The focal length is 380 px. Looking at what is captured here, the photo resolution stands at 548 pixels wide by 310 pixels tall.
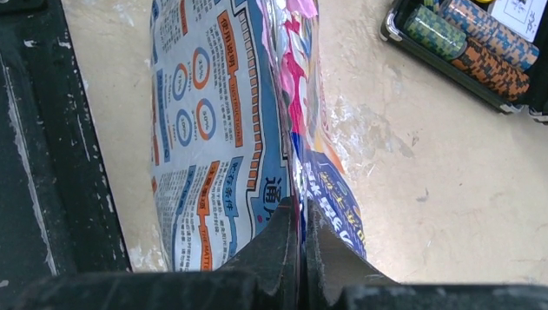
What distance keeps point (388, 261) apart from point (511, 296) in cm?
42.9

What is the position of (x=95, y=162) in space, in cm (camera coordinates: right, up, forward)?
(-17.7, -0.8, 39.1)

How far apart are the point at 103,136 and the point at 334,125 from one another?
248 mm

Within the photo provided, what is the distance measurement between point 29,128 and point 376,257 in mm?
385

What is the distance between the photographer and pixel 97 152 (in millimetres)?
393

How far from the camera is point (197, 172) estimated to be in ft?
0.728

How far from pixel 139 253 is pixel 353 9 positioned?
37.2 centimetres

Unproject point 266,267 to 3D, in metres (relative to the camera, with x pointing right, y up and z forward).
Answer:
(-0.002, -0.024, 0.082)

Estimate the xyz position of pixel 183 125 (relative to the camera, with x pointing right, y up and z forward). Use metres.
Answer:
(-0.057, 0.019, 0.245)

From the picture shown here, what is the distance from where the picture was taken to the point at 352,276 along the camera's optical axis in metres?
0.076

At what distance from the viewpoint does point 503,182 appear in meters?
0.468

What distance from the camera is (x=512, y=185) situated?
470 millimetres

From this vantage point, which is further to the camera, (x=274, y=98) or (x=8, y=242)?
(x=8, y=242)

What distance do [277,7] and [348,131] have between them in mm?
308

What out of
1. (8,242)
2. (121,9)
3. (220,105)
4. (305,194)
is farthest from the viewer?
(121,9)

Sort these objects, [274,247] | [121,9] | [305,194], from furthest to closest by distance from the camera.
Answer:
[121,9], [305,194], [274,247]

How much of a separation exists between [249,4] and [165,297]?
16.1 cm

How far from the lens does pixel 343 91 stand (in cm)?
44.6

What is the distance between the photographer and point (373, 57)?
460mm

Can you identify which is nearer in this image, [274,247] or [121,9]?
[274,247]

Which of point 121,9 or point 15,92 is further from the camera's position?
point 121,9

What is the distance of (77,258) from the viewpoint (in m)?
0.374

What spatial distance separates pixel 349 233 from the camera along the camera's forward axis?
181 millimetres
